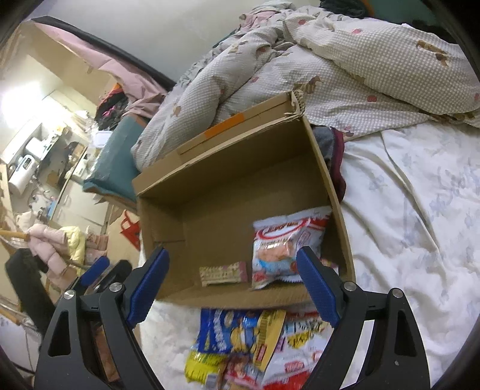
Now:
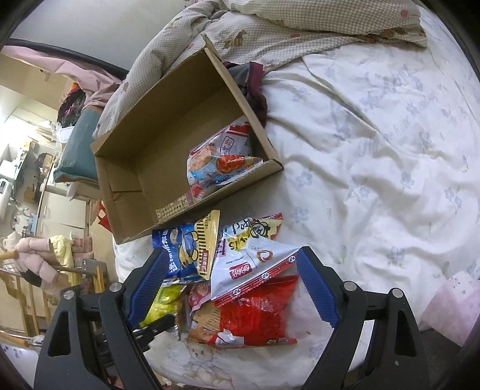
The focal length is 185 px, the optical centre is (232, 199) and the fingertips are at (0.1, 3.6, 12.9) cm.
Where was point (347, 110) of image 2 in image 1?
[417, 217]
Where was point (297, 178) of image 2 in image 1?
[357, 278]
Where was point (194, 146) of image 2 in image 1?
[258, 219]
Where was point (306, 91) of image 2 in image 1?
[383, 181]
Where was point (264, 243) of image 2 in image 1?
[318, 341]
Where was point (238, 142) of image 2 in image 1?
[313, 236]
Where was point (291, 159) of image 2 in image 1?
[356, 257]
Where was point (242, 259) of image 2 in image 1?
[298, 357]
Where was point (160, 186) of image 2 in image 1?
[208, 245]
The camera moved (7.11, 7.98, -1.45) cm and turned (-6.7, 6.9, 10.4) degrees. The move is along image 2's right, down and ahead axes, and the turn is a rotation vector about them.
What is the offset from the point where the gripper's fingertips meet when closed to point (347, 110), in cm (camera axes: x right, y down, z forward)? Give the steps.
Same point in image 1: (417, 217)
Lens distortion: too large to triangulate
Depth by eye ≈ 19.1 cm
Right of the camera ≈ 15.3 cm
Down from the camera ≈ -11.8 cm
From the fingertips = (right, down, depth) - fingertips = (15.3, -11.8, 19.1) - (0.1, 3.6, 12.9) = (15.2, -15.4, 6.2) cm
Between the fingers? no
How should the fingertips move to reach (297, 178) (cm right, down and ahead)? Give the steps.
Same point in image 1: (357, 278)
Lens distortion: too large to triangulate
Depth by eye ≈ 23.0 cm
Right of the camera ≈ 8.5 cm
Down from the camera ≈ -2.7 cm
From the fingertips = (right, down, depth) - fingertips = (8.5, -2.7, 23.0) - (0.1, 3.6, 12.9) = (8.4, -6.3, 10.1) cm
Between the fingers? no
